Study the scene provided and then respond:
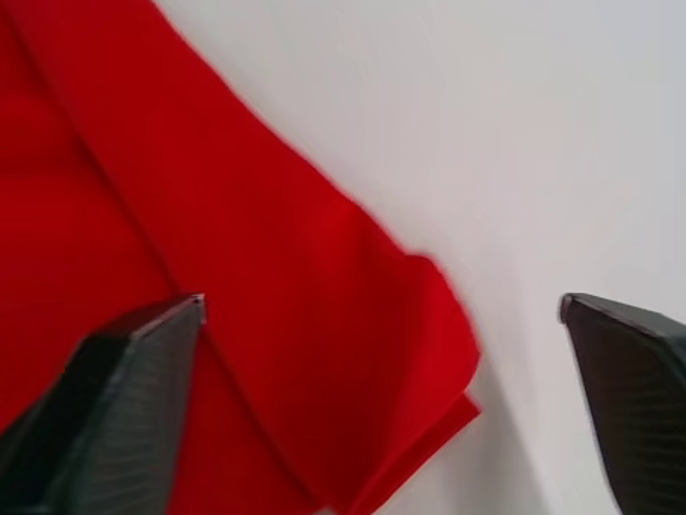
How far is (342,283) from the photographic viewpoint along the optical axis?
0.390 ft

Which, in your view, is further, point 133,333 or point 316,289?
point 316,289

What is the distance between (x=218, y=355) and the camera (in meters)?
0.111

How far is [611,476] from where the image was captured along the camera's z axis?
83 millimetres

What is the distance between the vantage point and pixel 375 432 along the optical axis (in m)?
0.105

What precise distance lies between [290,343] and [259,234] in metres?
0.026

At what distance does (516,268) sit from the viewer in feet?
0.413

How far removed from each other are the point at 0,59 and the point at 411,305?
0.462 ft

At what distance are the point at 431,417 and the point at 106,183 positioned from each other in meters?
0.092

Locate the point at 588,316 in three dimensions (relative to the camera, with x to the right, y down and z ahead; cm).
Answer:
(3.8, 0.9, 9.1)

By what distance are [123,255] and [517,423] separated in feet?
0.287

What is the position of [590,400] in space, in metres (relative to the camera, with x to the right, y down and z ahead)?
(0.038, 0.022, 0.091)

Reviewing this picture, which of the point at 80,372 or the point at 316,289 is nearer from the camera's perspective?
the point at 80,372

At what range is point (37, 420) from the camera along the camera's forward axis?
0.203 feet

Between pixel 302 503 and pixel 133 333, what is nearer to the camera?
pixel 133 333

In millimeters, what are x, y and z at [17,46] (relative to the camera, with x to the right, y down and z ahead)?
(-95, -62, 172)

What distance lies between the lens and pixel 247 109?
15.1cm

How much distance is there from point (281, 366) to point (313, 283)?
0.018 meters

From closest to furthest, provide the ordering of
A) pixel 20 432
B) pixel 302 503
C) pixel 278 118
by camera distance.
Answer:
pixel 20 432, pixel 302 503, pixel 278 118

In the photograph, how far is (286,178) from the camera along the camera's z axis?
134 millimetres

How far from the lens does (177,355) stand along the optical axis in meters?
0.086

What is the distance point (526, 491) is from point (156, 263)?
0.085 metres

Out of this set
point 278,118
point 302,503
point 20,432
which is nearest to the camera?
point 20,432
